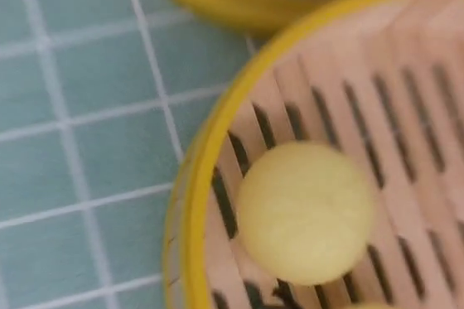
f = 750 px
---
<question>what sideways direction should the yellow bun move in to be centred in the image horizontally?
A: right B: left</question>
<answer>B</answer>
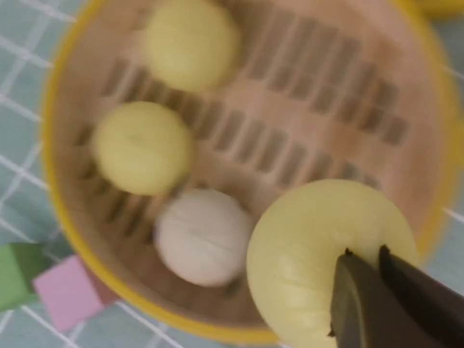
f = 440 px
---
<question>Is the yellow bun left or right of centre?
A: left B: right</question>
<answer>A</answer>
